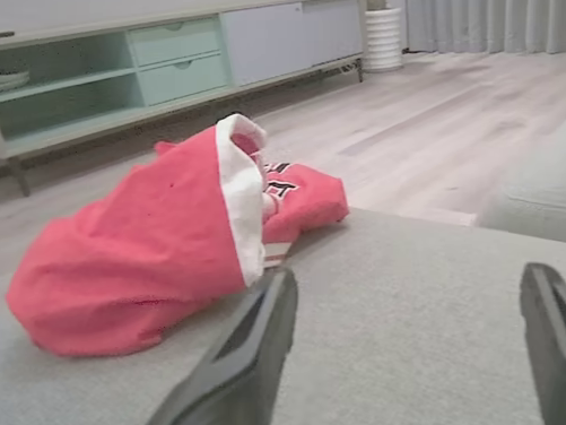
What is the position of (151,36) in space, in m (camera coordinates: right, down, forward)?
(-0.499, -0.689, 2.373)

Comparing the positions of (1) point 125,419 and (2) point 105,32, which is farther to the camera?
(2) point 105,32

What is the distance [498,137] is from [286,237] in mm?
1702

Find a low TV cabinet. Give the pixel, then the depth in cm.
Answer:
(129, 71), 234.7 cm

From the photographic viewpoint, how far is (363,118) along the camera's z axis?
2499mm

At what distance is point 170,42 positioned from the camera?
2.433 metres

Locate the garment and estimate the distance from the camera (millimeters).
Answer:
(163,251), 366 millimeters

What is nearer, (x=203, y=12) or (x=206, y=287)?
(x=206, y=287)

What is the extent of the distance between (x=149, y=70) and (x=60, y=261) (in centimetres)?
212.9

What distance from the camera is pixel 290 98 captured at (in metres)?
3.141

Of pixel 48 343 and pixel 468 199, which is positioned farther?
pixel 468 199

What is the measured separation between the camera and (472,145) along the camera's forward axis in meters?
1.901

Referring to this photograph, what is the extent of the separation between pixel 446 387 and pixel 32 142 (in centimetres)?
211.2

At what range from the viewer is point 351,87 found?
3235 mm

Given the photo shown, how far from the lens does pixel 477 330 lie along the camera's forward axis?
0.303 m

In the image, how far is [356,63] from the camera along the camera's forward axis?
3437 mm

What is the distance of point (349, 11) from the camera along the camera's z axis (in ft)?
10.419

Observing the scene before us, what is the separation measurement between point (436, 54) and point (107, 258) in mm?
4118

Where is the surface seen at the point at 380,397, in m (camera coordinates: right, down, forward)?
(0.048, 0.093, 0.272)
